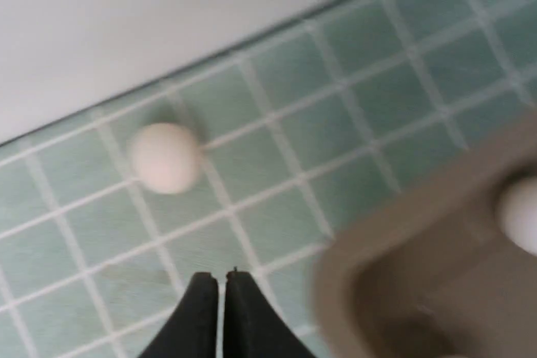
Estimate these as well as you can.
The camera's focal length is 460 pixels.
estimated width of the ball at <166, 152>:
0.04 m
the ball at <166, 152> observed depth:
0.27 m
